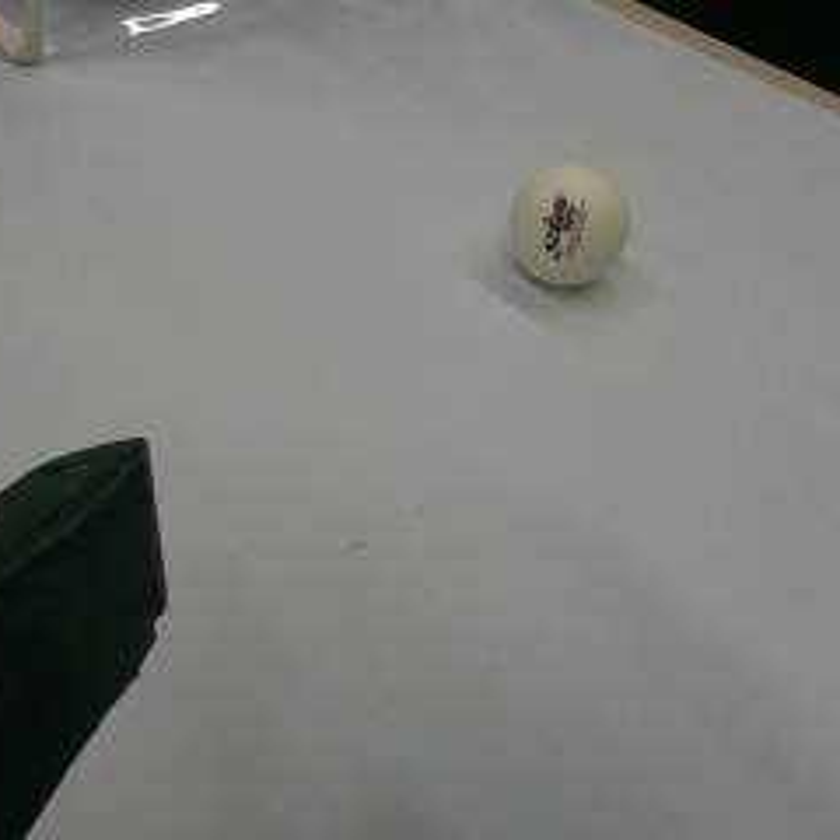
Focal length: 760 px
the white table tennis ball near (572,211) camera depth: 23.4 cm.
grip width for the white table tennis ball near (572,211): 3.7 cm.
